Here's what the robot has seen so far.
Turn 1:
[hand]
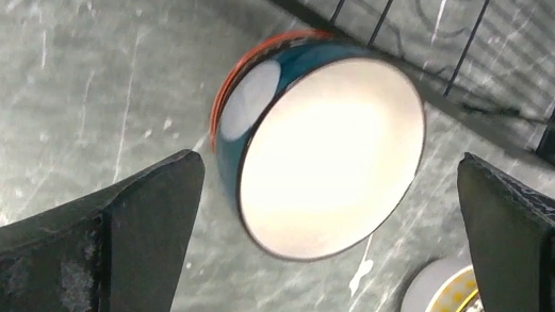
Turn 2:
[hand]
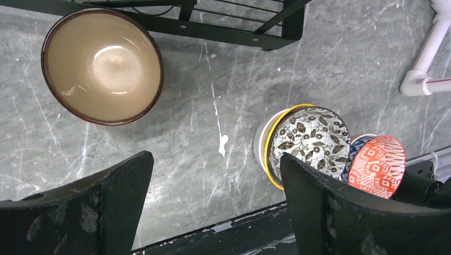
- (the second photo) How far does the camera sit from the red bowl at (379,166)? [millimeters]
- 393 mm.
